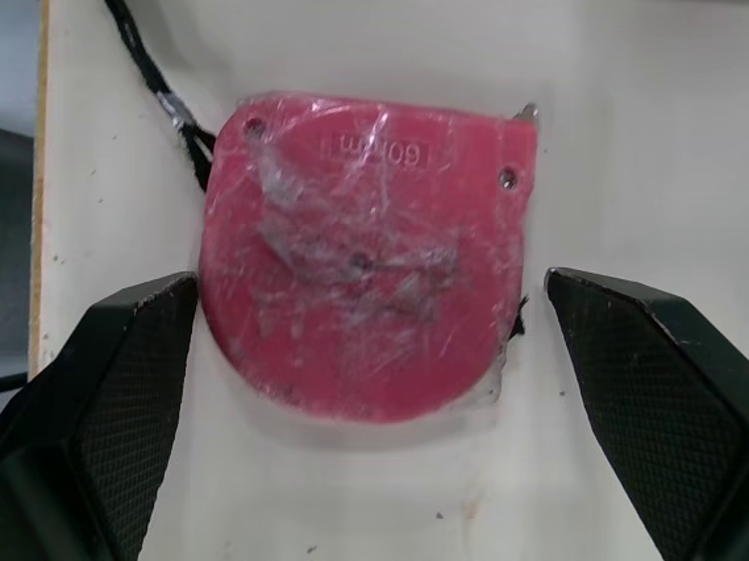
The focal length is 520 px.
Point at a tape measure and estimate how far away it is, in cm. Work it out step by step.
Location: (354, 232)
Endpoints: (201, 241), (520, 279)
Size in pixels = √((520 − 201)² + (279 − 241)²) = 321 px
True size ≈ 5.6 cm
Depth = focal length × true size ÷ size in pixels = 520 × 5.6 ÷ 321 = 9.1 cm
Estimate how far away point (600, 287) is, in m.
0.08
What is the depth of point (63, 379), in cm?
6.2
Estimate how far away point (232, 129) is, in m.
0.09
